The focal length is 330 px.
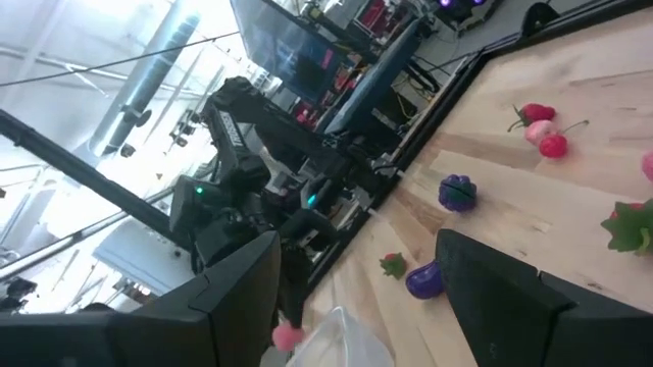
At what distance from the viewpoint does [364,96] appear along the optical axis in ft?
3.934

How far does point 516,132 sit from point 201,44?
4420 mm

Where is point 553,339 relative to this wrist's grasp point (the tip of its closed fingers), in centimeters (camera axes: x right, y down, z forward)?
(3.0, 0.9, -5.1)

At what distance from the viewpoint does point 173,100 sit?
420.2 centimetres

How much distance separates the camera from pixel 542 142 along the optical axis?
0.358m

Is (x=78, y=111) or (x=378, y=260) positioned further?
(x=78, y=111)

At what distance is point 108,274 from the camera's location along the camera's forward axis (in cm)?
426.6

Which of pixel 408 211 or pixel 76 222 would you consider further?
pixel 76 222

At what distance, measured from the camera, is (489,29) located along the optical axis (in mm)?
3641

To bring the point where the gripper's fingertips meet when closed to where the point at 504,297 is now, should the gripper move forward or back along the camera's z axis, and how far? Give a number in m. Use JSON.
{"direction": "back", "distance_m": 0.038}

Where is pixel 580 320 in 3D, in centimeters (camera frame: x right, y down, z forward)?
(4.1, 2.2, 5.3)

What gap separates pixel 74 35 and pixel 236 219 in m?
3.491

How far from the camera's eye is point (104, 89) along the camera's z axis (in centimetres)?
341.3

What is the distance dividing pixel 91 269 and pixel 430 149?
4.921 metres

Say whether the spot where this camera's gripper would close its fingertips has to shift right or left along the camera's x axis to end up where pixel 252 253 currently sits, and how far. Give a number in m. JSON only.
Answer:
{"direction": "left", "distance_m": 0.031}

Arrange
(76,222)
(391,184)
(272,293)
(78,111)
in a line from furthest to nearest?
1. (76,222)
2. (78,111)
3. (391,184)
4. (272,293)

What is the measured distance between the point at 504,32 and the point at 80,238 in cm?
520.2

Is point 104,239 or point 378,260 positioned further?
point 104,239

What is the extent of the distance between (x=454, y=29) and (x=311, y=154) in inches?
177.96

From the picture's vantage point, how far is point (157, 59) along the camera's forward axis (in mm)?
3345

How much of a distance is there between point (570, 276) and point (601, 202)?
0.234 feet

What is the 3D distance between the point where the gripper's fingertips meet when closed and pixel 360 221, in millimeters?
669

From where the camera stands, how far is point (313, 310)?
27.98 inches

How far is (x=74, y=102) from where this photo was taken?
319.8 cm

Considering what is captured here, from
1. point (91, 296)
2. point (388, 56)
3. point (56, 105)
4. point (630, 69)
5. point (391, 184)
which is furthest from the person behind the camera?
point (91, 296)

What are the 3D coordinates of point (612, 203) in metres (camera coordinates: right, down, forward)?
(0.231, 0.015, 0.267)

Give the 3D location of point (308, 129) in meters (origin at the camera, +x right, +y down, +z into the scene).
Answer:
(-0.043, -0.118, 0.710)
